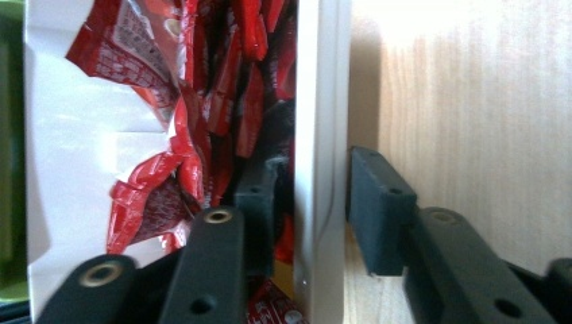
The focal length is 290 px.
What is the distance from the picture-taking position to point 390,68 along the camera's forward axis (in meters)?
0.124

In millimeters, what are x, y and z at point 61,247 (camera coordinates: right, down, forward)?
(-128, 49, 165)

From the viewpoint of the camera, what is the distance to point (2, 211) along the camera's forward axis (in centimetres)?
14.7

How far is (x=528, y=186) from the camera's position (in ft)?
0.300

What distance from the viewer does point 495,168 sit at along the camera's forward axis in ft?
0.321

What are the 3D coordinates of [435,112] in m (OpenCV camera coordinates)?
(0.057, -0.019, 0.111)

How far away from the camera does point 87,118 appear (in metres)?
0.173

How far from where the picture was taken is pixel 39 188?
16.0 cm

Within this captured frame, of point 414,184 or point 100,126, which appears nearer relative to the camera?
point 414,184

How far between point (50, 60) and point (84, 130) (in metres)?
0.041

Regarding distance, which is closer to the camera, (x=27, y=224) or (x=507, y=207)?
(x=507, y=207)

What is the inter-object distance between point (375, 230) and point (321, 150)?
0.085 ft

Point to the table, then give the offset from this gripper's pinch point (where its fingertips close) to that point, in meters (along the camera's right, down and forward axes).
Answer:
[464, 101], offset (0.054, -0.029, -0.010)

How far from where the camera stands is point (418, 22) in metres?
0.113

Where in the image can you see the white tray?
(321, 122)

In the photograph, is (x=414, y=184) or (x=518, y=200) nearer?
(x=518, y=200)

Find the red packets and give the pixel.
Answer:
(204,101)

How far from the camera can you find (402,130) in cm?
12.2

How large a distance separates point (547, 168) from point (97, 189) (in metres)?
0.214

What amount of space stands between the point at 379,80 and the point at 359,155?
0.056 meters
